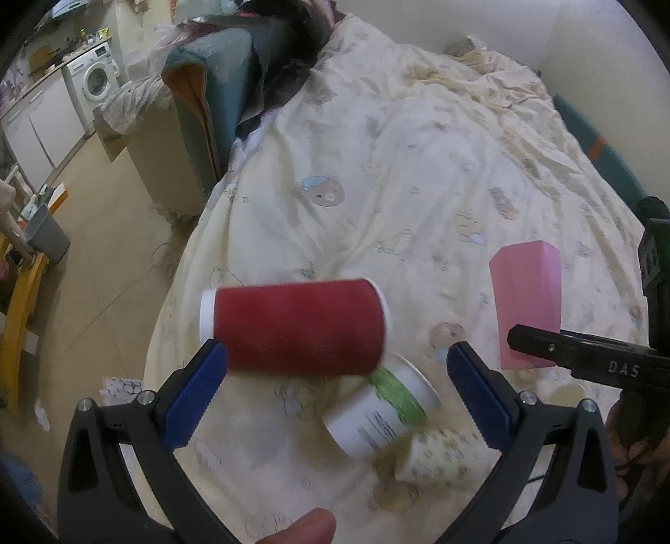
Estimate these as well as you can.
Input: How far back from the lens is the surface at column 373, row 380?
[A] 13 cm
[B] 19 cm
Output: B
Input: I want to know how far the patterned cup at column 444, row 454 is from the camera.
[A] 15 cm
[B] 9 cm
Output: A
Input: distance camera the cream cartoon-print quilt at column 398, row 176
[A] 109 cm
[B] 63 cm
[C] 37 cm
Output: C
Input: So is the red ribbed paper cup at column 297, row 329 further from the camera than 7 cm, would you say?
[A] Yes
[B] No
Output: A
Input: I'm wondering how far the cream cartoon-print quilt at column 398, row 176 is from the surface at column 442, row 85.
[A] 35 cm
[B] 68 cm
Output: B
